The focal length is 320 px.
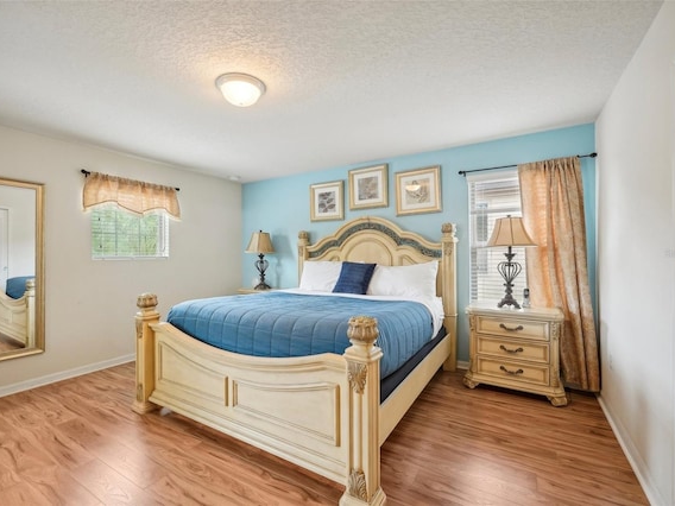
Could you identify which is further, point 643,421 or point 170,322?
point 170,322

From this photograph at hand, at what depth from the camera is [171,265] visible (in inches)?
161

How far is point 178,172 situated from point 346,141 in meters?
2.38

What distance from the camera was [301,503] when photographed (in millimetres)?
1554

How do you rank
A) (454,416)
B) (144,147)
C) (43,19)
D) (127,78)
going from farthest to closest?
(144,147) → (454,416) → (127,78) → (43,19)

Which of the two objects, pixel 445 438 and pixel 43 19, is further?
pixel 445 438

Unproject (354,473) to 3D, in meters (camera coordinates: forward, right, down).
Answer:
(1.52, 0.08, 1.05)

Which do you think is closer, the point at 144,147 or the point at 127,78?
the point at 127,78

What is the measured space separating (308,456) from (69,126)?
336cm

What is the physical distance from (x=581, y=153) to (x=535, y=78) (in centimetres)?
120

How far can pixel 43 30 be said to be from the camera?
1.60 m

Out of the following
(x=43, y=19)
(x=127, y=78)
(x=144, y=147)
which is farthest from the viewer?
(x=144, y=147)

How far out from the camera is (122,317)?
3.61 metres

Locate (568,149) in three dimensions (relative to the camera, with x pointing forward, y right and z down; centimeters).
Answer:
(301, 212, -96)

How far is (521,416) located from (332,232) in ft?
9.23

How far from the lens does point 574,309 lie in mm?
2771

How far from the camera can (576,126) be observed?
9.79 feet

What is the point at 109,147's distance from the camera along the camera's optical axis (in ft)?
11.1

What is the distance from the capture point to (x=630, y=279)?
1.99m

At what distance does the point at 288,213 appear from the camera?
4.66 m

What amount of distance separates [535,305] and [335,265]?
2055 millimetres

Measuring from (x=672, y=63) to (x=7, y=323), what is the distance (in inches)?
192

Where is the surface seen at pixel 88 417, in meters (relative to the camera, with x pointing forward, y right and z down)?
(2.35, -1.89, 1.25)
